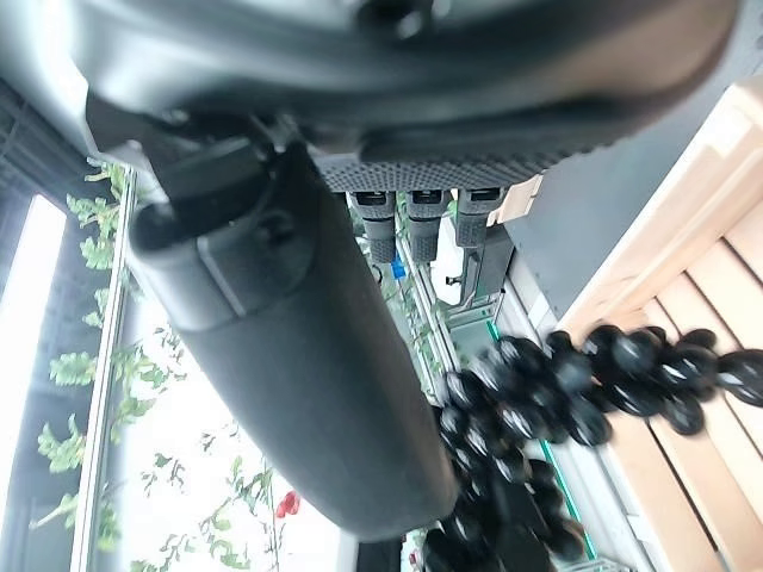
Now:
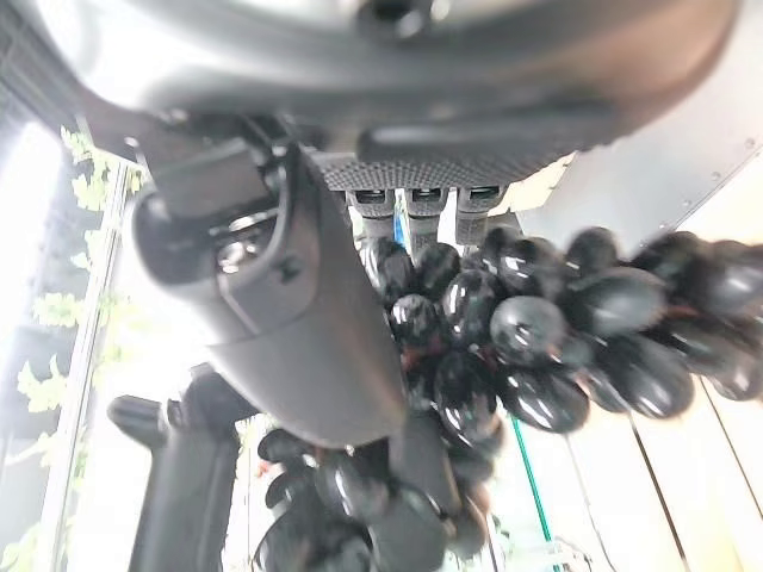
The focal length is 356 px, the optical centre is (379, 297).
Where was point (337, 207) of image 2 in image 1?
on the gripper
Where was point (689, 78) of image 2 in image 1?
on the gripper
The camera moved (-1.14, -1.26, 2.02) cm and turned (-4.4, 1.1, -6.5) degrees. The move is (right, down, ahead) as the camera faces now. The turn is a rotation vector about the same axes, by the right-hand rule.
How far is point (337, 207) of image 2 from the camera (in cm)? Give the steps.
In image 1: it moves with the camera, so can't triangulate
Depth by eye ≈ 6.7 cm
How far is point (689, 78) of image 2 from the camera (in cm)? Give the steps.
In image 1: it moves with the camera, so can't triangulate
Depth by eye ≈ 5.3 cm
